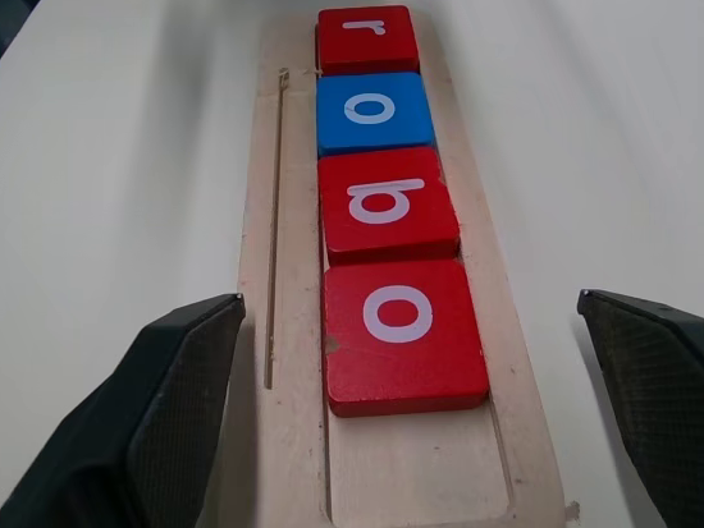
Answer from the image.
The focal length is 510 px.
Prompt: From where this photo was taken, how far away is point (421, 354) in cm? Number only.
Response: 9.8

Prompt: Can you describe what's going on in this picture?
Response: A pale wooden tray sits on a white surface, holding a row of three red tiles and one blue tile marked with white lowercase letters. There is still an empty space at the near end of the row. Two dark gripper fingers reach in from the lower left and right sides.

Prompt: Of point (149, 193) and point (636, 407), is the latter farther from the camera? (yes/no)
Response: No

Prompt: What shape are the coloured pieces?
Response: They are flat squares with slightly rounded corners.

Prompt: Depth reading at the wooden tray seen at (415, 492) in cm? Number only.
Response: 9.1

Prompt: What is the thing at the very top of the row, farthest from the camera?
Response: It's a red tile with a white letter "r" on it.

